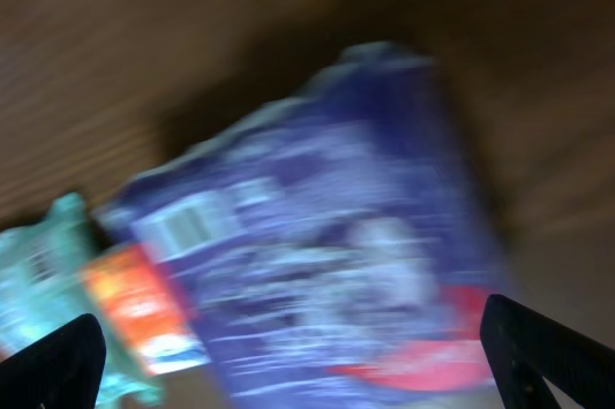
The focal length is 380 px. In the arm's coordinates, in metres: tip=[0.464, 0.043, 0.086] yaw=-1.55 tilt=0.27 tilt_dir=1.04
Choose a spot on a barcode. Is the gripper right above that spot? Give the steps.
Barcode: pixel (190, 225)
Where the gripper would land: (307, 268)
Offset right in the image ≈ -0.045 m
Offset up in the image ≈ 0.012 m
Image right, in the arm's axes = (cos(yaw), sin(yaw)) = (cos(-1.55), sin(-1.55)) = (0.021, -1.000)
Image up, in the arm's axes = (-sin(yaw), cos(yaw)) = (1.000, 0.021)
Move = offset right × image right + offset up × image up = -0.045 × (0.021, -1.000) + 0.012 × (1.000, 0.021) = (0.011, 0.045) m
Target = tip + move = (0.464, 0.043) + (0.011, 0.045) = (0.475, 0.088) m
Distance to move = √(0.011² + 0.045²) = 0.046 m
Lined up (within 0.02 m)? 0.046 ≥ 0.02, so no
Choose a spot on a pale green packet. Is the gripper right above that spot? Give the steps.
Pale green packet: pixel (22, 274)
Where the gripper would land: (307, 268)
Offset right in the image ≈ -0.162 m
Offset up in the image ≈ -0.037 m
Image right, in the arm's axes = (cos(yaw), sin(yaw)) = (cos(-1.55), sin(-1.55)) = (0.021, -1.000)
Image up, in the arm's axes = (-sin(yaw), cos(yaw)) = (1.000, 0.021)
Move = offset right × image right + offset up × image up = -0.162 × (0.021, -1.000) + (-0.037) × (1.000, 0.021) = (-0.040, 0.161) m
Target = tip + move = (0.464, 0.043) + (-0.040, 0.161) = (0.424, 0.204) m
Distance to move = √((-0.040)² + 0.161²) = 0.166 m
Lined up (within 0.02 m)? 0.166 ≥ 0.02, so no
